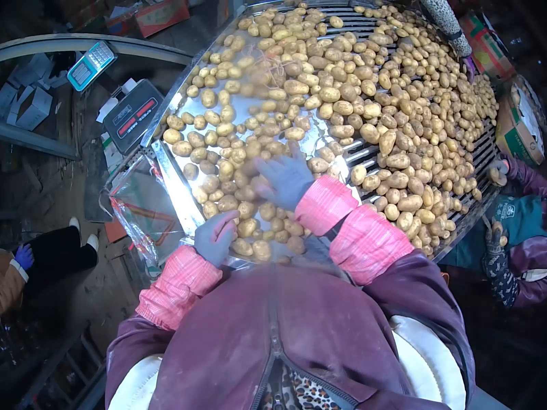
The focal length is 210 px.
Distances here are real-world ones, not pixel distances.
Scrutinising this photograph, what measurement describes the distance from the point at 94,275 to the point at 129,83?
1.414m

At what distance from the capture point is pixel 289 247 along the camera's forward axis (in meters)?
0.479

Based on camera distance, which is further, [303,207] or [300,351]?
[303,207]

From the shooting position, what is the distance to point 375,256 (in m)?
0.292

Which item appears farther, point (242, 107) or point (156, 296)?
point (242, 107)

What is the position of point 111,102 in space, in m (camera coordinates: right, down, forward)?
(-0.887, -0.571, 0.794)

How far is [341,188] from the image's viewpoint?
1.185 feet

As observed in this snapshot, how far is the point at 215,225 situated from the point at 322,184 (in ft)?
0.678

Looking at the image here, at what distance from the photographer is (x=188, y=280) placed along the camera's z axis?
1.078 ft

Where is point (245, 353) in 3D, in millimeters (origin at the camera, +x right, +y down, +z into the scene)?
(-22, 127, 146)

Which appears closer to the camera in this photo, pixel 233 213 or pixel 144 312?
pixel 144 312

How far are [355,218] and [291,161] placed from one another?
15.9cm

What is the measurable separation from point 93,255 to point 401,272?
178.0cm

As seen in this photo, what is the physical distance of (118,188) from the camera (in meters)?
0.479

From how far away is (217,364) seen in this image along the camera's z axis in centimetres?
13.7

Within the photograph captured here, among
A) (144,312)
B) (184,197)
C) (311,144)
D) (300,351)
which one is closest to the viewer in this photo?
(300,351)

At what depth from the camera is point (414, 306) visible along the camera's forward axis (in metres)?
0.166

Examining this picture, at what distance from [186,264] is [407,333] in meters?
0.349

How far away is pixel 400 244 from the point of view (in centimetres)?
28.7

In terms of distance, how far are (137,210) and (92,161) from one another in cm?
98.9

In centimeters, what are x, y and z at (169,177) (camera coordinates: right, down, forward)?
(-24.3, -6.5, 45.0)

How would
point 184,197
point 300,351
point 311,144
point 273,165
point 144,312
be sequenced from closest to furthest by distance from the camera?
point 300,351 → point 144,312 → point 273,165 → point 184,197 → point 311,144

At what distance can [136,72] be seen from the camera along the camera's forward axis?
3.690 ft
